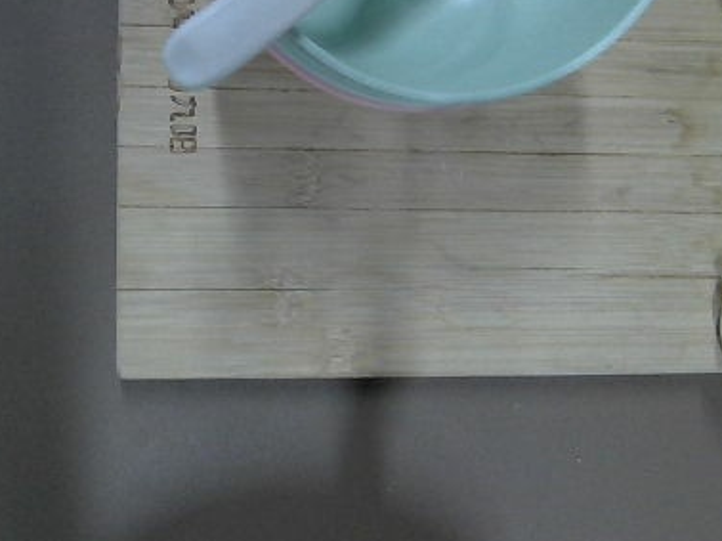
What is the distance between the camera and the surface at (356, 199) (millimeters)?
332 millimeters
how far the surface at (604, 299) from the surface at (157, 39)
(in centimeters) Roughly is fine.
20 centimeters
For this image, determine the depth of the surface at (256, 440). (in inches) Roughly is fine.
14 inches
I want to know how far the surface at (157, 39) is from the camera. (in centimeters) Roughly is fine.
32 centimeters
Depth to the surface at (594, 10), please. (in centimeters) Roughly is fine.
25 centimeters
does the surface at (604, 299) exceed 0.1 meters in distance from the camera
yes
